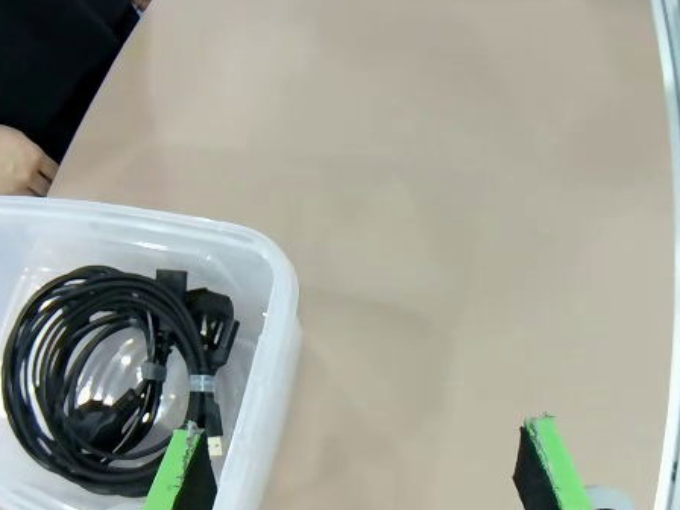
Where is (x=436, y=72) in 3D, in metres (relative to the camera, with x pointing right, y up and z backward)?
(0.089, 0.173, -0.495)

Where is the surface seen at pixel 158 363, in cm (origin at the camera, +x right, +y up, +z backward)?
(-12.9, -7.5, -36.9)

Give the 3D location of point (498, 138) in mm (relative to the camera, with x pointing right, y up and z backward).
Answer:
(135, 101, -453)

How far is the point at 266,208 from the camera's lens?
0.465 metres

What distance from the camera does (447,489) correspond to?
0.348 metres

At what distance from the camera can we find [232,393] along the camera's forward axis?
0.393 meters

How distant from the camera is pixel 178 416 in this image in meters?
0.389

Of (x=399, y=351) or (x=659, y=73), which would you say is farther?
(x=659, y=73)

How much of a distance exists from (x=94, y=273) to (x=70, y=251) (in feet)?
0.153

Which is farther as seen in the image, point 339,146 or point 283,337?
point 339,146

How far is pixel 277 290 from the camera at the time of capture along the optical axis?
309mm

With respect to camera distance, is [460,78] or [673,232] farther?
[460,78]

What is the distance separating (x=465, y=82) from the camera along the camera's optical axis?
0.484 meters

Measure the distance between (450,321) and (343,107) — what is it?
8.80 inches

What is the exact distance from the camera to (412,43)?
0.516m

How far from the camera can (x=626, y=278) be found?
0.385 m

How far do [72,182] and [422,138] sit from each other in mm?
356

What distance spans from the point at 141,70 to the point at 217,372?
1.211 ft

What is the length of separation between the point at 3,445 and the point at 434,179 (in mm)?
440

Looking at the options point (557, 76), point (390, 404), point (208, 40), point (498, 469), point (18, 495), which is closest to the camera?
point (18, 495)

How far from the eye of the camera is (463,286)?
406mm

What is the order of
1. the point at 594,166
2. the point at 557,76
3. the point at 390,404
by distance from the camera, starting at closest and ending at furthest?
the point at 390,404, the point at 594,166, the point at 557,76

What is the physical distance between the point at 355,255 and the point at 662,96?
0.330 metres
